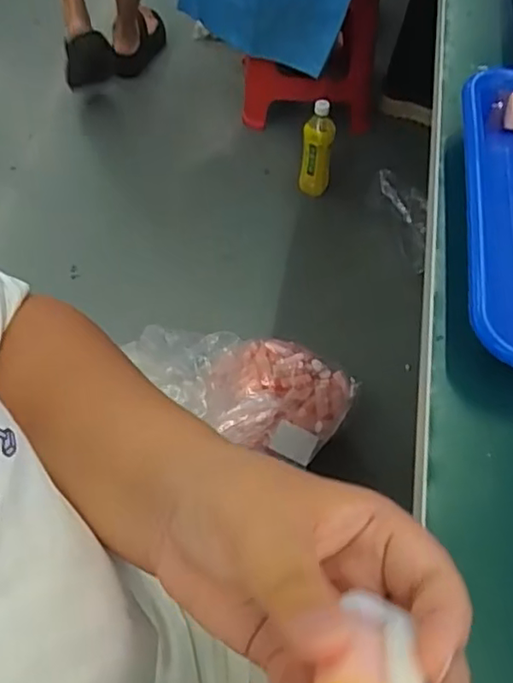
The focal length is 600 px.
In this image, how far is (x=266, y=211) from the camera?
1648 mm

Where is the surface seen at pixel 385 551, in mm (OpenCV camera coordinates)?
(49, 80, 216)

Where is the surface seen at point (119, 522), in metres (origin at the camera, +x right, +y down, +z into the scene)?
(-0.064, 0.088, 0.283)

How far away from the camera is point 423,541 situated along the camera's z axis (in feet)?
0.702

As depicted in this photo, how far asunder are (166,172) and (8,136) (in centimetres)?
44.9

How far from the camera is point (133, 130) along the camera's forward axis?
5.808 ft

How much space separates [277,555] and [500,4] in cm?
52.9

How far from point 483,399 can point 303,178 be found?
127.2cm

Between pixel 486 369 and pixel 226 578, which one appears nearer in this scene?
pixel 226 578

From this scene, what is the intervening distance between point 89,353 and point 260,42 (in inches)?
52.67

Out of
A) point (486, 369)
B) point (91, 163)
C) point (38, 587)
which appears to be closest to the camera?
point (38, 587)

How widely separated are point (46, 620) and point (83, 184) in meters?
1.760

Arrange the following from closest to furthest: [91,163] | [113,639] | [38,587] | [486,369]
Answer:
[38,587] → [113,639] → [486,369] → [91,163]

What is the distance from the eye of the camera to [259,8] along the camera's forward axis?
1432mm

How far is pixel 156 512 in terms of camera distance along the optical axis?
259 millimetres

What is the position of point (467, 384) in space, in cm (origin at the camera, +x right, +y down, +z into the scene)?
(11.1, 2.4, 30.6)

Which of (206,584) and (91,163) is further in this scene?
(91,163)

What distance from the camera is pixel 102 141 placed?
1.779 m

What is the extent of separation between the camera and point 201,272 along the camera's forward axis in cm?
183.1

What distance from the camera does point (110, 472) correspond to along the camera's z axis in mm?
292

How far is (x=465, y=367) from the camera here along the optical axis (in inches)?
12.19

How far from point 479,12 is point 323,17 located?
95.9 centimetres
